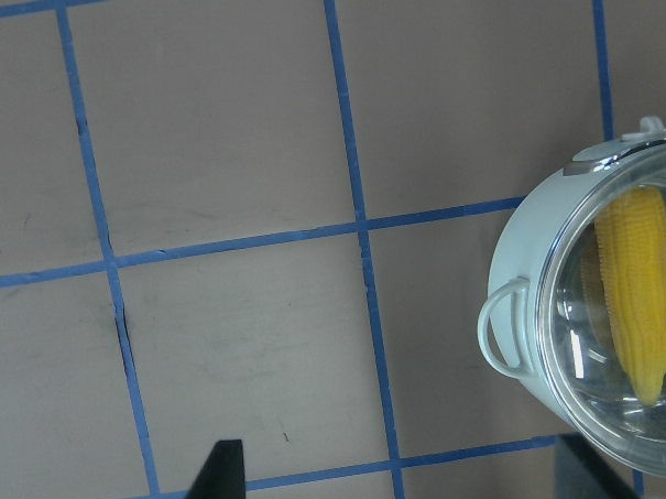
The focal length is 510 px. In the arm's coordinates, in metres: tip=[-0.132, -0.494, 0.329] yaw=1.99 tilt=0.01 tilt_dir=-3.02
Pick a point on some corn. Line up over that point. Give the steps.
Corn: pixel (640, 288)
Where the gripper would land: (367, 294)
Offset right in the image ≈ 0.211 m
Offset up in the image ≈ 0.017 m
Image right, in the arm's axes = (cos(yaw), sin(yaw)) = (cos(1.99), sin(1.99)) = (-0.407, 0.913)
Image up, in the arm's axes = (-sin(yaw), cos(yaw)) = (-0.913, -0.407)
Move = offset right × image right + offset up × image up = 0.211 × (-0.407, 0.913) + 0.017 × (-0.913, -0.407) = (-0.101, 0.186) m
New position = tip + move = (-0.132, -0.494) + (-0.101, 0.186) = (-0.233, -0.308) m
Length of the move = √((-0.101)² + 0.186²) = 0.212 m
Lined up before the move (within 0.02 m)? 0.212 ≥ 0.02, so no
